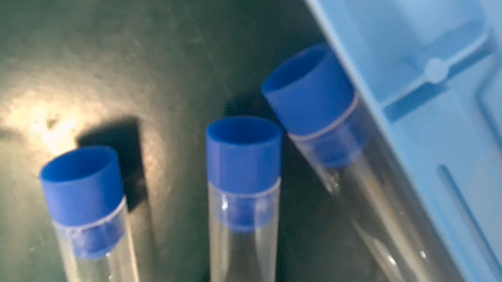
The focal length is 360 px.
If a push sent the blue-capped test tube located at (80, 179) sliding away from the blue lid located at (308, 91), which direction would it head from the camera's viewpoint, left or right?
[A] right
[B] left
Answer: B
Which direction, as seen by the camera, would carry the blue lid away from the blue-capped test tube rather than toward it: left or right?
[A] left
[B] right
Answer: B
